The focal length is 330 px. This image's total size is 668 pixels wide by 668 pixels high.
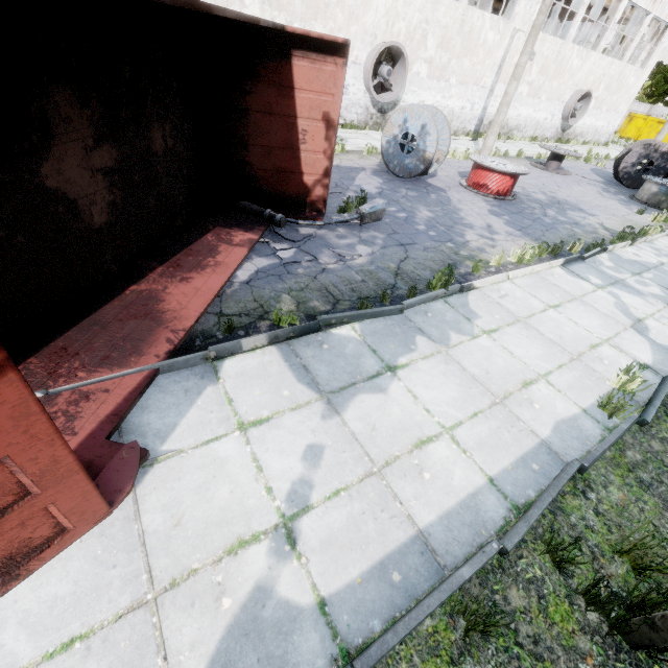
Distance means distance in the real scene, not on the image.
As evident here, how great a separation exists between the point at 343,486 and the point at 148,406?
209 centimetres

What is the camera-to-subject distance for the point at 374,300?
5527mm

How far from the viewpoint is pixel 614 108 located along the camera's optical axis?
89.3ft

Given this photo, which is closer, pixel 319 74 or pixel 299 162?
pixel 319 74

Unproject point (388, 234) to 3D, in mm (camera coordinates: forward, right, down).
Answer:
(7656, 1256, -2285)

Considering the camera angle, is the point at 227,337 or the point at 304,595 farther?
the point at 227,337

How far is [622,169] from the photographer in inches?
645

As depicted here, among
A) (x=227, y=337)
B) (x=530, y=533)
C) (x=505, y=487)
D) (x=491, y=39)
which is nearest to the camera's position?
(x=530, y=533)

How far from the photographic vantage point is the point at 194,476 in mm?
2963

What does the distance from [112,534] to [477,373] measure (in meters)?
4.28

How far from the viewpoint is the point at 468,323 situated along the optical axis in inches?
215

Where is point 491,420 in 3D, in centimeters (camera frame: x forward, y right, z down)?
(400, 188, 103)

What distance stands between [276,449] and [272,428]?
0.24 metres

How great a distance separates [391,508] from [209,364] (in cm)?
247

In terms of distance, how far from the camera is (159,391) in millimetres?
3500

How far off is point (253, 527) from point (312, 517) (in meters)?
0.50

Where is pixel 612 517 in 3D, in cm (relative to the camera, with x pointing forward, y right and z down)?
(331, 276, 182)

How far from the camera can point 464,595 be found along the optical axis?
103 inches

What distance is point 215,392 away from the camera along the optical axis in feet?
11.8

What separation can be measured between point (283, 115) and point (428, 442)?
6.13m

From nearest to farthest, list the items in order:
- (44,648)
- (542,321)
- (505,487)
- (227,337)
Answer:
(44,648), (505,487), (227,337), (542,321)

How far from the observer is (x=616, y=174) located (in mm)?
17234
